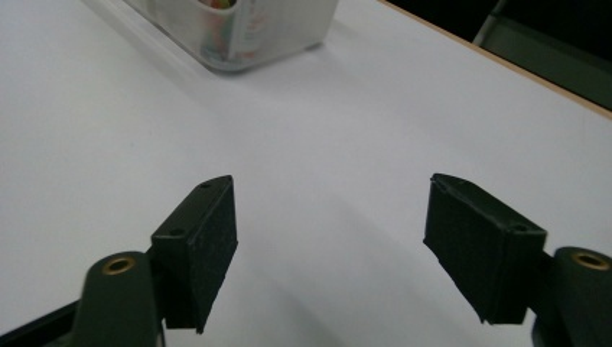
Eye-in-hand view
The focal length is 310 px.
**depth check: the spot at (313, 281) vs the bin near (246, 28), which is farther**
bin near (246, 28)

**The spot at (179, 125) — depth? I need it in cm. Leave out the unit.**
19.7

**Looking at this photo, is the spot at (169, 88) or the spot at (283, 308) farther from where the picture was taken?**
spot at (169, 88)

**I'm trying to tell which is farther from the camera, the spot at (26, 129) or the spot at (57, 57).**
spot at (57, 57)

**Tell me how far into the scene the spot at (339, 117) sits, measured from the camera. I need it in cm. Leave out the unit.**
23.2

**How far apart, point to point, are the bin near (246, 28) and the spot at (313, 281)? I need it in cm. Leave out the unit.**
16.7

